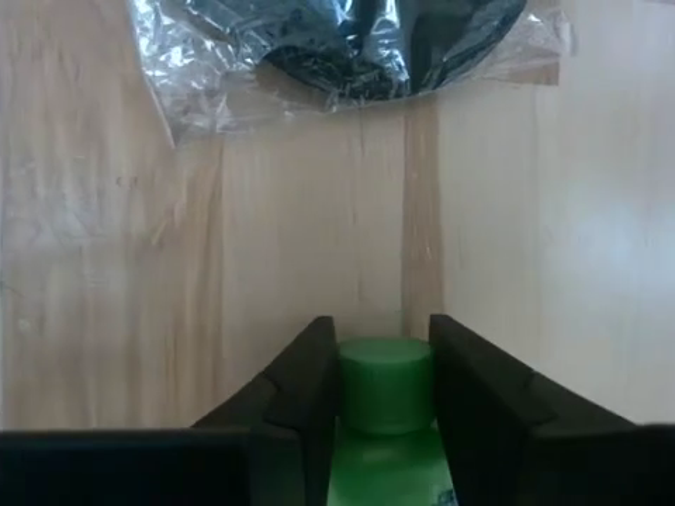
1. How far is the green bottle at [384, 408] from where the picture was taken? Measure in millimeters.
89 mm
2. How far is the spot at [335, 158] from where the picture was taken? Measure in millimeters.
117 mm
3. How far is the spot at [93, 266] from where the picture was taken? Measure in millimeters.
108 mm
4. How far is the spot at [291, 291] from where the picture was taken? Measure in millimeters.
117 mm
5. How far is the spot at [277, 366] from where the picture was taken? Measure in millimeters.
78 mm
